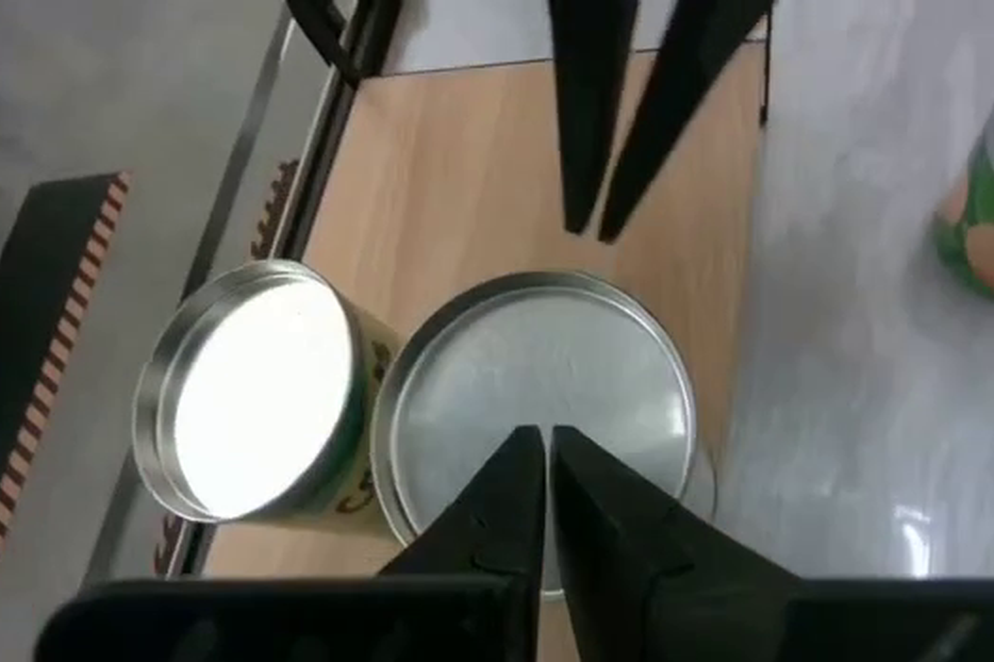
Centering the claw on the light wooden shelf board seen at (x=449, y=172) means moving it 1.1 inches left and 1.4 inches up.
To be level with the light wooden shelf board seen at (x=449, y=172), the gripper must still advance 7.5 inches.
